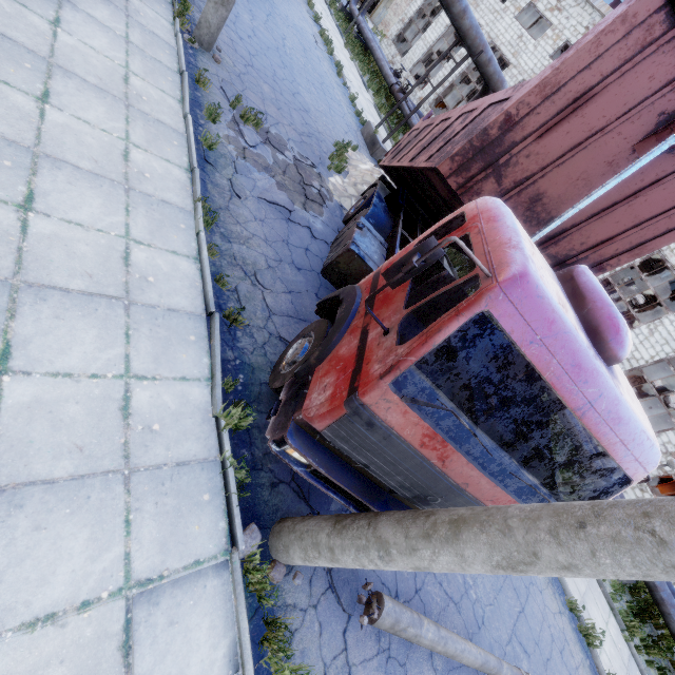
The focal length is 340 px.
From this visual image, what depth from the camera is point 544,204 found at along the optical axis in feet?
16.5

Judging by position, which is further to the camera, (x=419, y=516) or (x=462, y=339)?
(x=462, y=339)

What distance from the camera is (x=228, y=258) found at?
572cm

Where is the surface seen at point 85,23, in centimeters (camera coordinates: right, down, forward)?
(-441, -551, 592)

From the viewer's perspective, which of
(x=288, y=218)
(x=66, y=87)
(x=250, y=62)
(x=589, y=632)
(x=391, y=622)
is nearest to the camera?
(x=391, y=622)

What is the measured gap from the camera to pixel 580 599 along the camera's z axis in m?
9.17

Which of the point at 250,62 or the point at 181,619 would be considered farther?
the point at 250,62

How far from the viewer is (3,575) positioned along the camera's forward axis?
2.53m

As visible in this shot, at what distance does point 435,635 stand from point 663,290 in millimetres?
36565

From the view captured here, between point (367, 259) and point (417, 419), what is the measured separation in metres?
3.76

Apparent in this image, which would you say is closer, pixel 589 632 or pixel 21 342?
pixel 21 342

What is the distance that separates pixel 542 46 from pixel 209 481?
28722 mm

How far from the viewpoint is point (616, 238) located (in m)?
5.07

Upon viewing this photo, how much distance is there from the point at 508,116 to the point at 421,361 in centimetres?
348

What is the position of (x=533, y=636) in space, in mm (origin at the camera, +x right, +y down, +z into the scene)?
(3983, 6087, 6871)

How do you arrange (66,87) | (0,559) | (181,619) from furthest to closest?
(66,87) > (181,619) > (0,559)

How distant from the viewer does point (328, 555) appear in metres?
3.36

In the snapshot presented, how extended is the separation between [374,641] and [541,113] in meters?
7.14

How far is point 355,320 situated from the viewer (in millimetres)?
3764

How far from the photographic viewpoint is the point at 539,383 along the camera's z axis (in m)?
4.35

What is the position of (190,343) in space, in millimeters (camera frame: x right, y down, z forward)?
(-1960, 77, 4496)

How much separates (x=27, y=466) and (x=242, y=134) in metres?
7.63

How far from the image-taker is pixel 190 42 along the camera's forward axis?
8.11 metres
